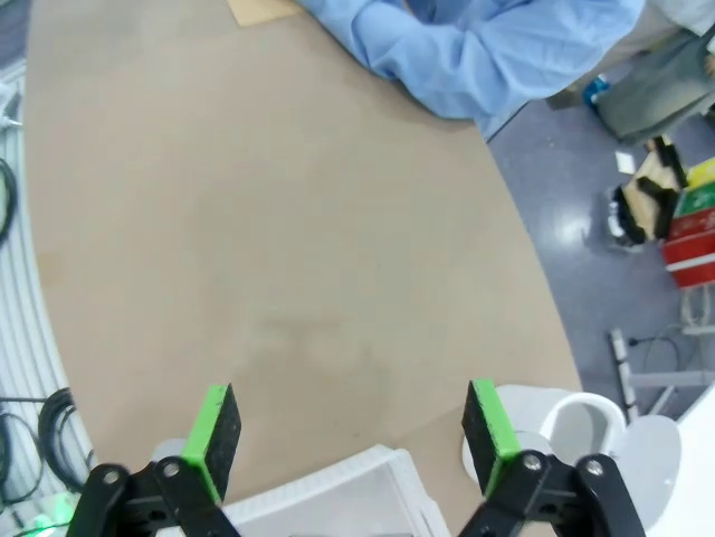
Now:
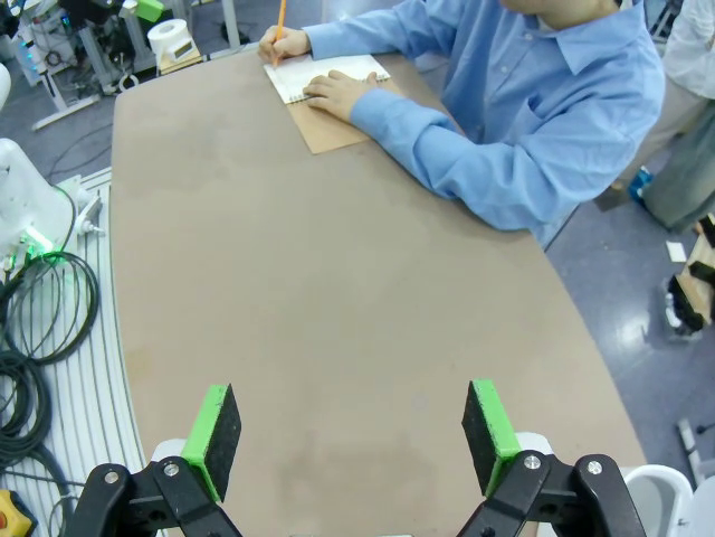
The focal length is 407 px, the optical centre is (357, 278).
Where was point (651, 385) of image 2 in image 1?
[587, 289]
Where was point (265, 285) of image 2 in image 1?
[179, 171]
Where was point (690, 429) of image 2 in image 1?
[623, 340]
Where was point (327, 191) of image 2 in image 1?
[253, 67]
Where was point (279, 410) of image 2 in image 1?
[195, 307]
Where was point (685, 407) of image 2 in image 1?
[619, 316]
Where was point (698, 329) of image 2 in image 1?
[640, 243]
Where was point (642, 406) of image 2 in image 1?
[576, 309]
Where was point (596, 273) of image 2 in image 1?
[539, 170]
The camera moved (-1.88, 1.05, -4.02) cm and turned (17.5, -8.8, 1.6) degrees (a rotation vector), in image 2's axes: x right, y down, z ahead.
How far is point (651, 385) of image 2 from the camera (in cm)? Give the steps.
Match in image 1: (587, 289)
Lens distortion: too large to triangulate
Depth by eye ≈ 136.8 cm
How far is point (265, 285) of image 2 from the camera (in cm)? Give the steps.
Match in image 1: (179, 171)
Lens distortion: too large to triangulate
Depth by eye ≈ 51.2 cm
